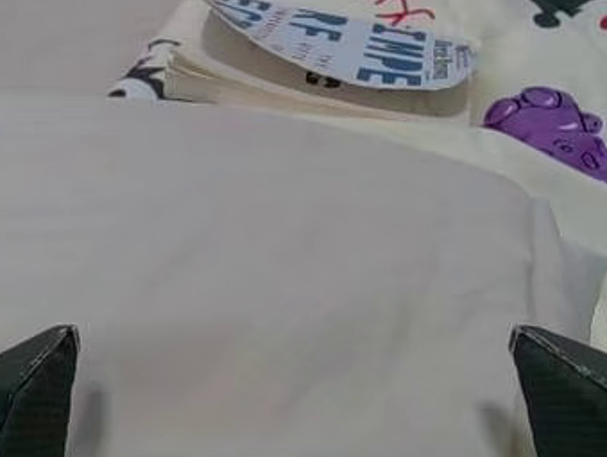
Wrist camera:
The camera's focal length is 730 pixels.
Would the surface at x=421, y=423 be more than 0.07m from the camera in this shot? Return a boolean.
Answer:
true
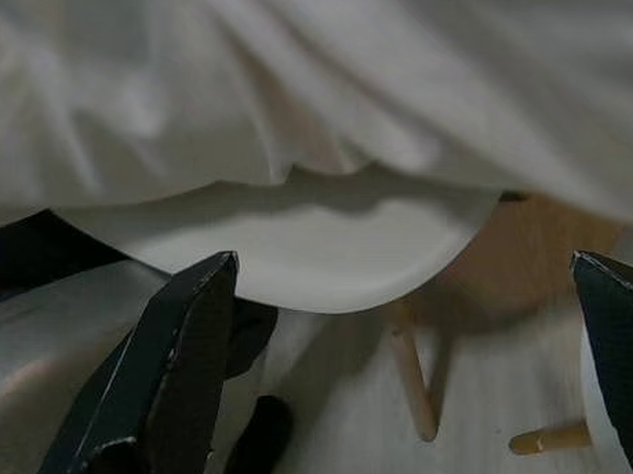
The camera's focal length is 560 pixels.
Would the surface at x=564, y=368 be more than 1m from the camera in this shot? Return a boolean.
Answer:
false
